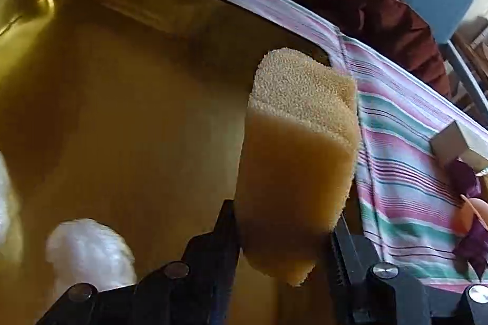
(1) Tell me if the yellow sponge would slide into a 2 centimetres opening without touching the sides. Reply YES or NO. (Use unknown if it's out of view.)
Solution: NO
